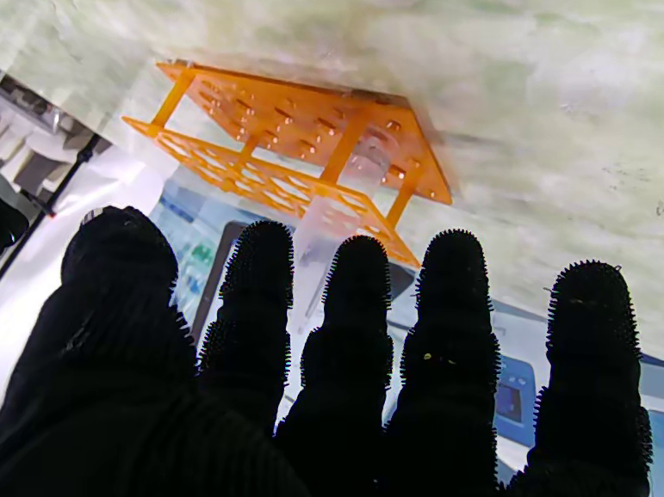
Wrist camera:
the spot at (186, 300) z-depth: 100.0 centimeters
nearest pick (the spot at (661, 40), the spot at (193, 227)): The spot at (661, 40)
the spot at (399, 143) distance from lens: 26.1 centimeters
